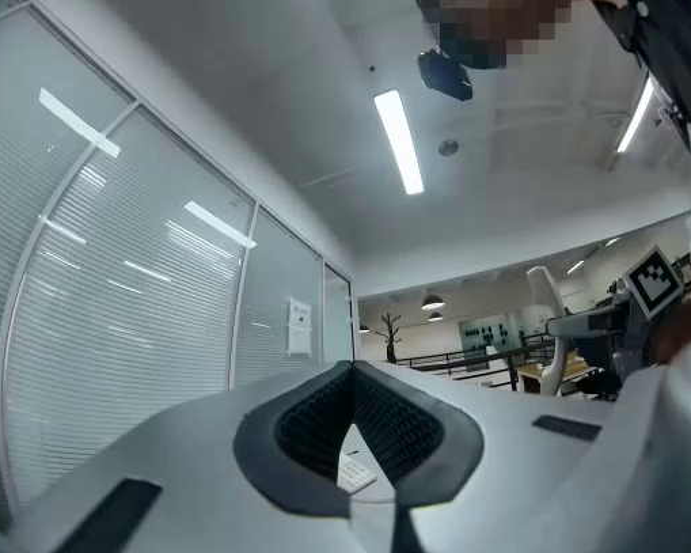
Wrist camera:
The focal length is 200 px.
Let me know the depth of the spot at pixel x=452, y=166.
~255 cm
Tell me how far into the scene the spot at pixel x=217, y=212 sits, measured from the camera.
~118 cm
The spot at pixel x=242, y=90 is less than 100 cm from camera, true?
No
depth of the spot at pixel x=274, y=332
~147 cm
whether the spot at pixel x=334, y=233 is farther from the viewer than the spot at pixel x=283, y=291
Yes
Camera-to-spot at pixel x=226, y=108 range?
~125 cm
